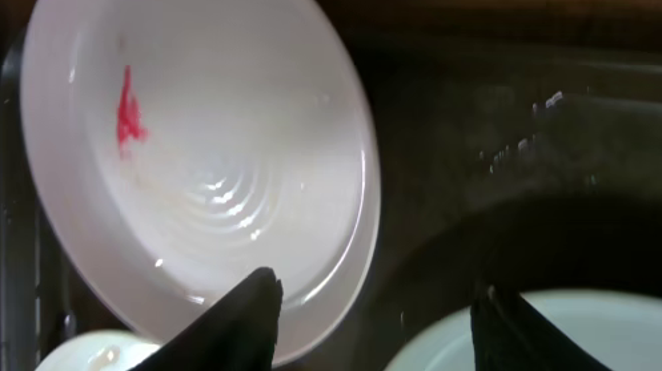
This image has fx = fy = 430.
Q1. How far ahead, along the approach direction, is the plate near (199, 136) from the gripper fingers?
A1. 11.0 centimetres

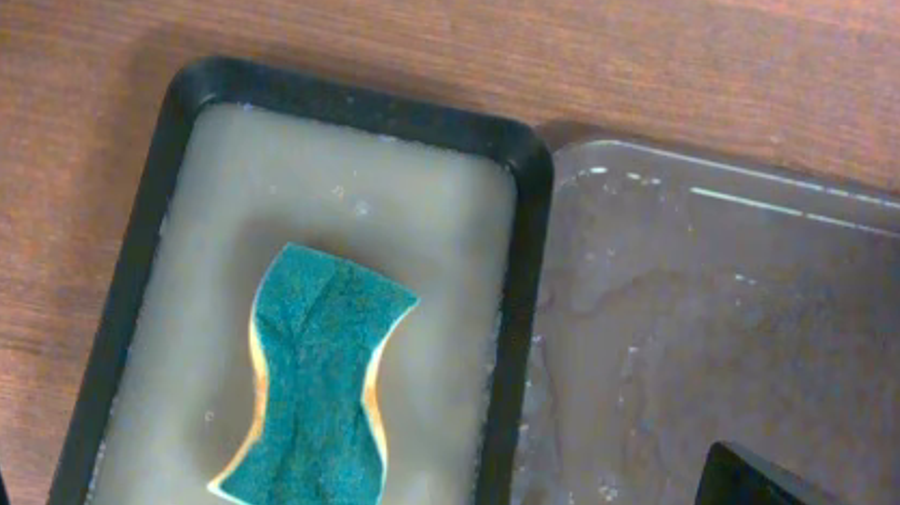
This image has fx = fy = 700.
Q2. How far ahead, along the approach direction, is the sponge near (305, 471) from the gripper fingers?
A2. 14.2 centimetres

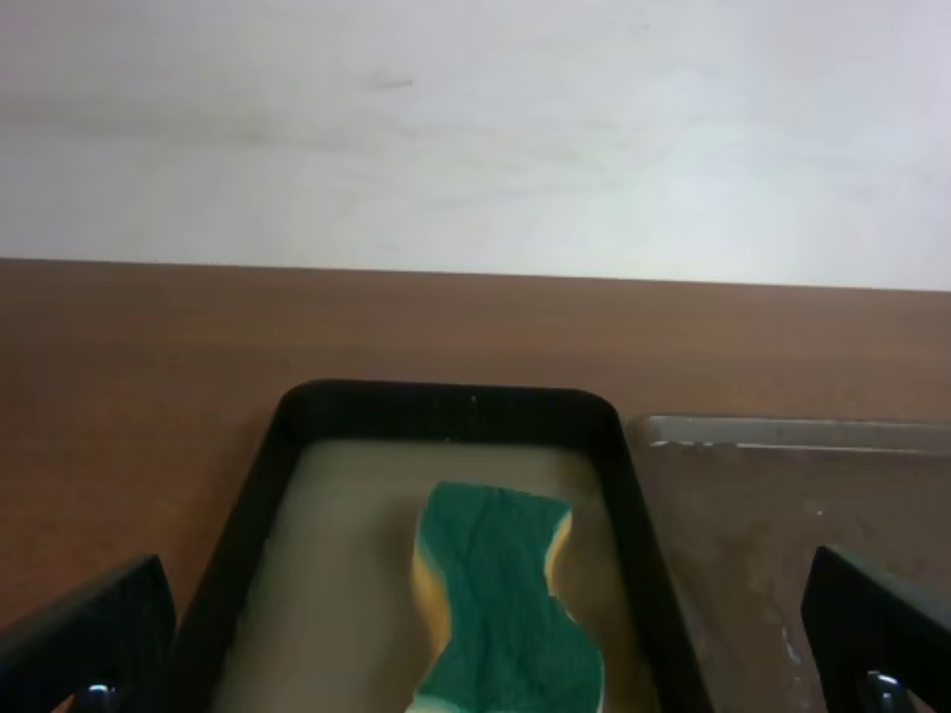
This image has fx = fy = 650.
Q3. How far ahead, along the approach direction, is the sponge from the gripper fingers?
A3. 8.9 centimetres

